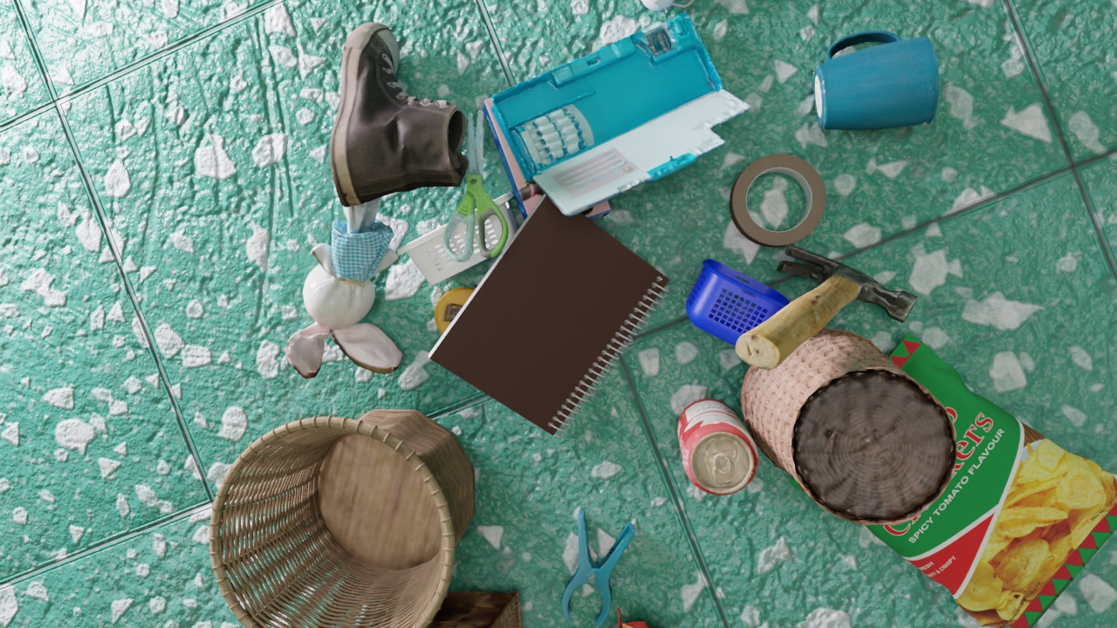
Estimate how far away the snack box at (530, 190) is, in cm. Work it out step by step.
Edge pixels: (484, 102), (609, 212)
Physical size ≈ 17.6 cm
Size in pixels = √((609 - 484)² + (212 - 102)²) = 167 px
Focal length ≈ 800 px
Depth = focal length × physical size / size in pixels = 800 × 17.6 / 167 = 84.3 cm
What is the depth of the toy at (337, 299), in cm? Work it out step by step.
Edge pixels: (375, 199), (383, 373)
Physical size ≈ 18.4 cm
Size in pixels = √((383 - 375)² + (373 - 199)²) = 174 px
Depth = focal length × physical size / size in pixels = 800 × 18.4 / 174 = 84.6 cm
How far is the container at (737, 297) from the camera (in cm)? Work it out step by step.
Edge pixels: (703, 262), (788, 303)
Physical size ≈ 9.5 cm
Size in pixels = √((788 - 703)² + (303 - 262)²) = 94 px
Depth = focal length × physical size / size in pixels = 800 × 9.5 / 94 = 80.9 cm
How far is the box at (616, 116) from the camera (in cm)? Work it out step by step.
Edge pixels: (518, 200), (747, 104)
Physical size ≈ 24.9 cm
Size in pixels = √((747 - 518)² + (200 - 104)²) = 248 px
Depth = focal length × physical size / size in pixels = 800 × 24.9 / 248 = 80.3 cm
